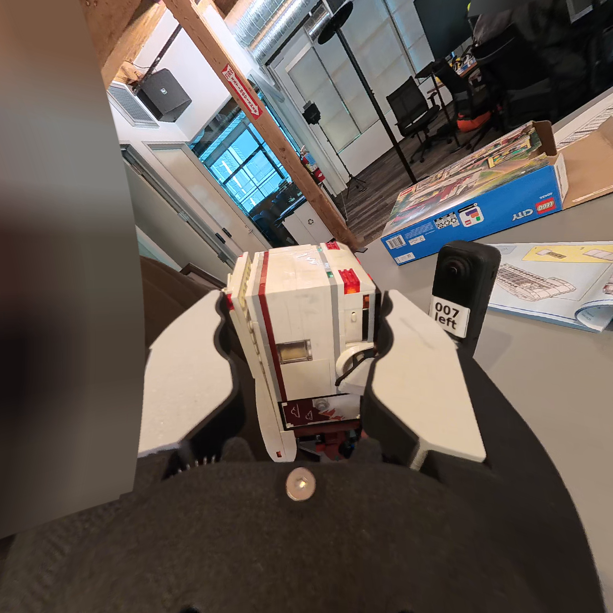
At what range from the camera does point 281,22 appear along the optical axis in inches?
150.99

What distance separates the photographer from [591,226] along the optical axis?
0.33m

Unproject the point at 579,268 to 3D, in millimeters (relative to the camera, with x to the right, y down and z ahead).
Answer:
(312, -44, 294)

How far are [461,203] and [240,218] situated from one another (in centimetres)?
420.0

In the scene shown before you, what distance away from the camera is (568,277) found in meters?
0.29

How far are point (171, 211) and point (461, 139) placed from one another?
401.3 centimetres

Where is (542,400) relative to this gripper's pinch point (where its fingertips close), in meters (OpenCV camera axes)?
(0.216, 0.094, 0.090)

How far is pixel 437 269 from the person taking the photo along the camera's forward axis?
0.775 ft

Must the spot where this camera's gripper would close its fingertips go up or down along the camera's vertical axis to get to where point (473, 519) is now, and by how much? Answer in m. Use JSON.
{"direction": "down", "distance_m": 0.046}

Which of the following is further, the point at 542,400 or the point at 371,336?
the point at 542,400

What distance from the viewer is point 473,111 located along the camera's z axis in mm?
2694

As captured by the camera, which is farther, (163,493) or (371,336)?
(371,336)

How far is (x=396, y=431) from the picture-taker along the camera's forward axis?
0.07m

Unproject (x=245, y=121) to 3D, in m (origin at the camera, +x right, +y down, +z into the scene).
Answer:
(-1.097, -3.313, 4.614)

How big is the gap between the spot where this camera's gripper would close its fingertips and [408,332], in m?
0.07

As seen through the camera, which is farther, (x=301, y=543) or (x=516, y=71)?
(x=516, y=71)

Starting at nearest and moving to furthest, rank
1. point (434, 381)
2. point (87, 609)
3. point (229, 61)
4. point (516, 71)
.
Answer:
point (87, 609), point (434, 381), point (516, 71), point (229, 61)

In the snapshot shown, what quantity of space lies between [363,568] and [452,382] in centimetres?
5.3

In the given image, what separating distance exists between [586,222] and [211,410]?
1.638 ft

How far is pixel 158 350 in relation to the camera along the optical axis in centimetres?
8.7

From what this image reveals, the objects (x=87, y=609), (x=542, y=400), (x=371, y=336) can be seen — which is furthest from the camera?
(x=542, y=400)

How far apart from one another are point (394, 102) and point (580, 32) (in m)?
3.36

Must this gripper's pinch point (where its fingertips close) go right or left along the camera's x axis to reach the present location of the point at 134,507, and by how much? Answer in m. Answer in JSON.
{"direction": "left", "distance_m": 0.031}

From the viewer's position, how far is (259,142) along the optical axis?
16.141 feet

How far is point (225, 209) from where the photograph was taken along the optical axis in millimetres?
3941

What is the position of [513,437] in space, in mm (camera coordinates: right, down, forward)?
(50, 31, 62)
